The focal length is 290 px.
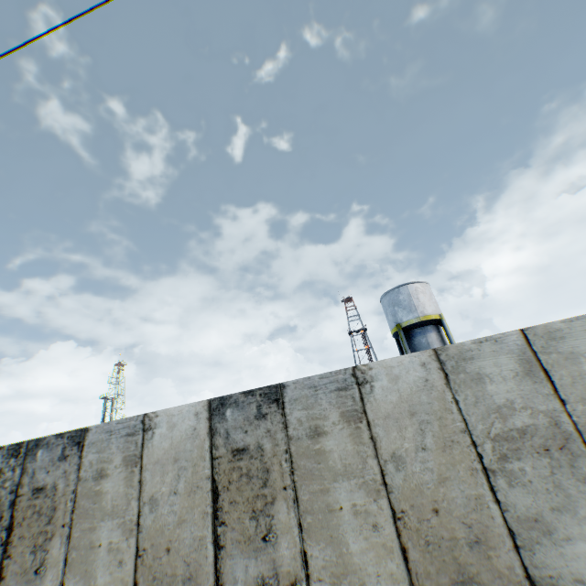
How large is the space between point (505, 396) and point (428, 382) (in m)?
0.94

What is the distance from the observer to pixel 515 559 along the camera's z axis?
325cm

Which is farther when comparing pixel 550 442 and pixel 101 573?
pixel 101 573

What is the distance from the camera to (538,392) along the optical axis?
3.83m

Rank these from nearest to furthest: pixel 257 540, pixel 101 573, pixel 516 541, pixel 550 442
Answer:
pixel 516 541, pixel 550 442, pixel 257 540, pixel 101 573

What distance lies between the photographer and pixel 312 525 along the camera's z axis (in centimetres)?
385

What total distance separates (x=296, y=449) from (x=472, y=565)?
92.2 inches

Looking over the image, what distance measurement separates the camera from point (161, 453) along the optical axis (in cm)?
474

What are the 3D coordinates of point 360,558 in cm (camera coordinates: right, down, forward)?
(82, 326, 359)

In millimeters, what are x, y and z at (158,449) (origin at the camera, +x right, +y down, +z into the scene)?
(-2189, 2548, 4781)

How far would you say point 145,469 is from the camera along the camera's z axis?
470 centimetres

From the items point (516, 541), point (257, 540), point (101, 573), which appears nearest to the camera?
point (516, 541)

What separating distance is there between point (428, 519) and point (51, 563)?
18.3 feet

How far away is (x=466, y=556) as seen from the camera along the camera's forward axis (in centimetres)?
336

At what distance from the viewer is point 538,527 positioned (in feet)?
10.9

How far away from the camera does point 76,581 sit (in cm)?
427

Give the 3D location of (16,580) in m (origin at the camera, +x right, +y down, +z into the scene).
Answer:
(-4.24, 4.41, 4.48)

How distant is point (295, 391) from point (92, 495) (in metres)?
3.72

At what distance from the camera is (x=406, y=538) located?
11.7ft

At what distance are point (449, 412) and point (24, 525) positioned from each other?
6948 millimetres

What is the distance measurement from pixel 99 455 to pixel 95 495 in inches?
22.8

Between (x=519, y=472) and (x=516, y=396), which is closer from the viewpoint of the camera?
(x=519, y=472)

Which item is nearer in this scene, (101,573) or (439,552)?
(439,552)
